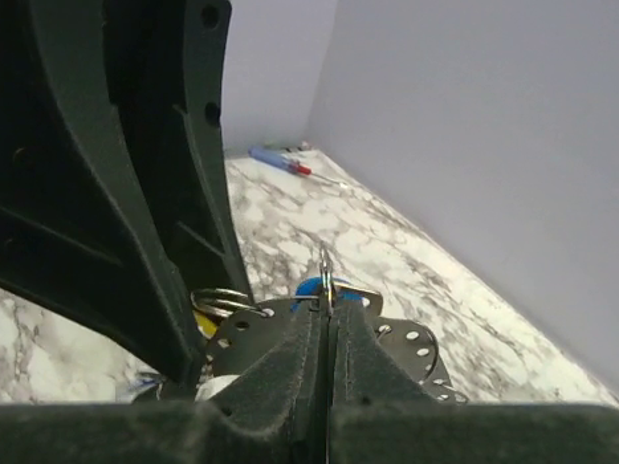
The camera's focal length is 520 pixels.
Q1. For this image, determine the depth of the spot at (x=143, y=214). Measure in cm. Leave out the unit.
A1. 15.0

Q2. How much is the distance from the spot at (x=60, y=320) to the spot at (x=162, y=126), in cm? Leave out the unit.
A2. 47.8

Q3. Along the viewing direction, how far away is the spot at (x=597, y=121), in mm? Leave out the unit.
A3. 652

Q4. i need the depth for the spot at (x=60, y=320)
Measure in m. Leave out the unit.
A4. 0.583

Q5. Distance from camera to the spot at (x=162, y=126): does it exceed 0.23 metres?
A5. no

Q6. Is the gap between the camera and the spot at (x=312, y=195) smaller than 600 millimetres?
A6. no

